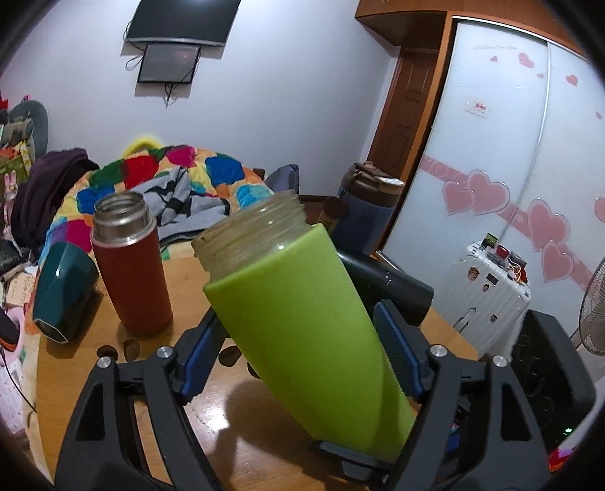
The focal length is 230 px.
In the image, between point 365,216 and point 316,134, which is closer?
point 365,216

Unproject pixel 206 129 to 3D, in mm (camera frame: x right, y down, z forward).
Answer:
(-739, -882, 1519)

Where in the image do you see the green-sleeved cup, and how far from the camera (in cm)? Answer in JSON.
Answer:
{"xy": [303, 332], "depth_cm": 8.5}

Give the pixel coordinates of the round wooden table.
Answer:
(76, 362)

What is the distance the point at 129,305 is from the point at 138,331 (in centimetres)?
3.8

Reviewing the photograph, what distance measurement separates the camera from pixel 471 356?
0.237m

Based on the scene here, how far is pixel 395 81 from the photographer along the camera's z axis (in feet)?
6.309

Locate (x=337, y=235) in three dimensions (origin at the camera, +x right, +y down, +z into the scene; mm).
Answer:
(49, -13, 322)

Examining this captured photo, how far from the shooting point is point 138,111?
113.7cm

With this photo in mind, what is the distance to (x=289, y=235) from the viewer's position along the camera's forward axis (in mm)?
90

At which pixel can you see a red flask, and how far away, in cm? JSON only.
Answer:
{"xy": [132, 264], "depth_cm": 13.6}

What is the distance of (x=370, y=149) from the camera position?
7.856 feet

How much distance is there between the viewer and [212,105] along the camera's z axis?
1427 millimetres

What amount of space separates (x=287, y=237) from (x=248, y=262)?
1.8 cm

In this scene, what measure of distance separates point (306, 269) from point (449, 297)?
3.123ft

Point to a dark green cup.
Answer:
[64, 290]

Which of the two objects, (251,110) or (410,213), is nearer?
(410,213)

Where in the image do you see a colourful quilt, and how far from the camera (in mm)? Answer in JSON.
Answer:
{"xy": [140, 170], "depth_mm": 608}

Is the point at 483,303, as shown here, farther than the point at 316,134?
No

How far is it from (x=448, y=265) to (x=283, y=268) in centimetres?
146.4

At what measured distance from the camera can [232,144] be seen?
1705mm

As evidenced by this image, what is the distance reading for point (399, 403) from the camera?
97mm
